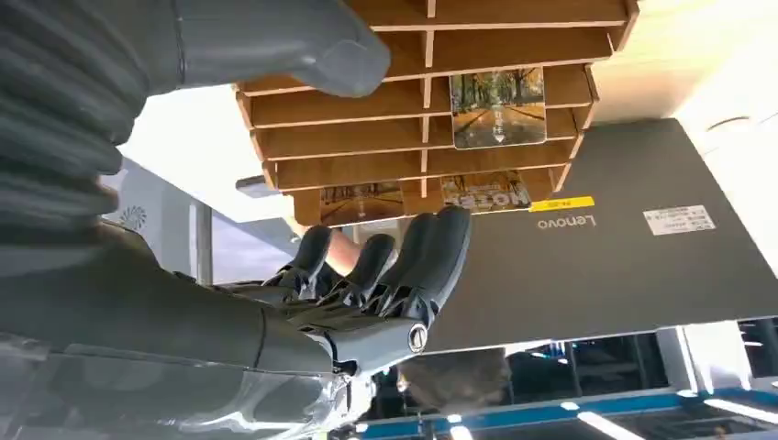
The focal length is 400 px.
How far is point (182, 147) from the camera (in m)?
0.429
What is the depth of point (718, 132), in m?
0.536
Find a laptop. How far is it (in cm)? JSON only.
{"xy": [623, 247], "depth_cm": 39.8}
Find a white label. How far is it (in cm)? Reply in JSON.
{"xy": [680, 218], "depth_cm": 40.9}
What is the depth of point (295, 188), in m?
0.264
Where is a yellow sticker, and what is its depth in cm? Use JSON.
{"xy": [561, 203], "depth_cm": 42.6}
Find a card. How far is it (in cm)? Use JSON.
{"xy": [485, 192], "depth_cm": 25.7}
